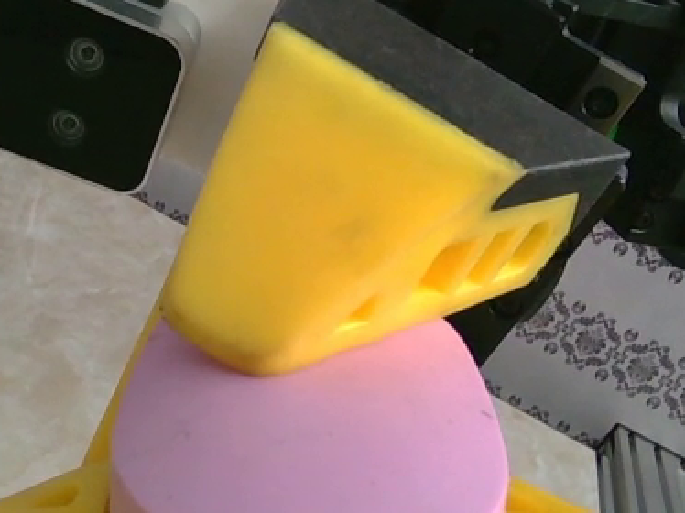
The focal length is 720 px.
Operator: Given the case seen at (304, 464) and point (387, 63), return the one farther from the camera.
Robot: point (387, 63)
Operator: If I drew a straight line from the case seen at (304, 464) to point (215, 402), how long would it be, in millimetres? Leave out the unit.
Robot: 12
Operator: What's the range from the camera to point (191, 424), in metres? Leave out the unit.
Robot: 0.067
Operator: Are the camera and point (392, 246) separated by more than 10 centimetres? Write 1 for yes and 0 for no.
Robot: 0
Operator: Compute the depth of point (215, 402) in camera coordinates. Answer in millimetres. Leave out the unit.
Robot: 70
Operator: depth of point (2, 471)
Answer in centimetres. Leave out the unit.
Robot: 43.4
